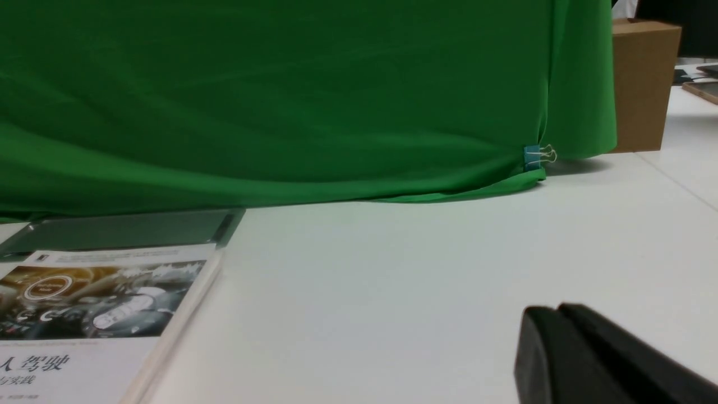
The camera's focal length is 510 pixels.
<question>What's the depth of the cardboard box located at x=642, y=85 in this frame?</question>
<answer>The camera is 67.5 centimeters from the cardboard box located at x=642, y=85.</answer>
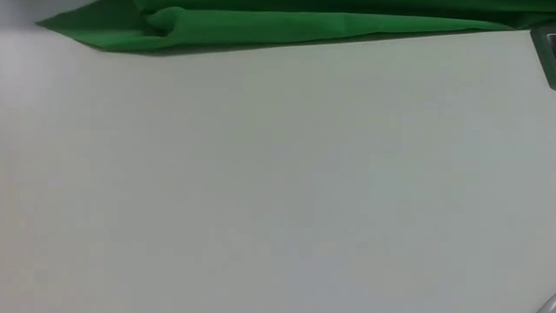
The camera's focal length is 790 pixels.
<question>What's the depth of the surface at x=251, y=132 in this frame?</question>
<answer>The camera is 49.1 centimeters from the surface at x=251, y=132.</answer>
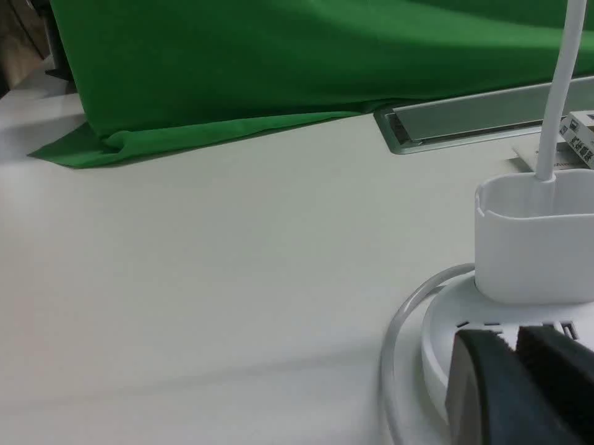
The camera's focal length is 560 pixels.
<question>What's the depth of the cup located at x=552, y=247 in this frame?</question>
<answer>The camera is 27.5 centimeters from the cup located at x=552, y=247.</answer>
